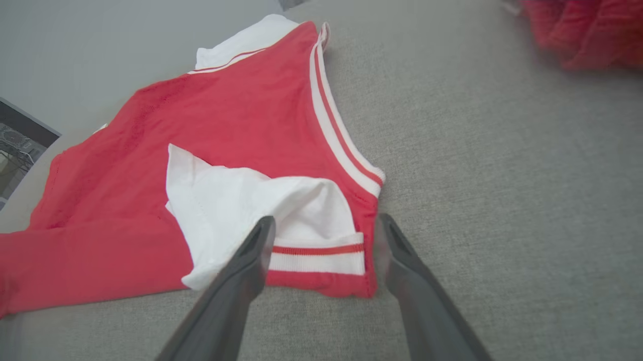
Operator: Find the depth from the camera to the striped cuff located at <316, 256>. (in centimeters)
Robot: 12.5 cm or so.
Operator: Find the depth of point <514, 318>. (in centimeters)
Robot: 10.0 cm or so.
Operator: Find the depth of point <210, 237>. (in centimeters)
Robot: 14.3 cm or so.
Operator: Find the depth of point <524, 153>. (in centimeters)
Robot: 12.3 cm or so.
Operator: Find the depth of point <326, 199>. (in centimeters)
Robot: 12.4 cm or so.
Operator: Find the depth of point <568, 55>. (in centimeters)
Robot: 12.5 cm or so.
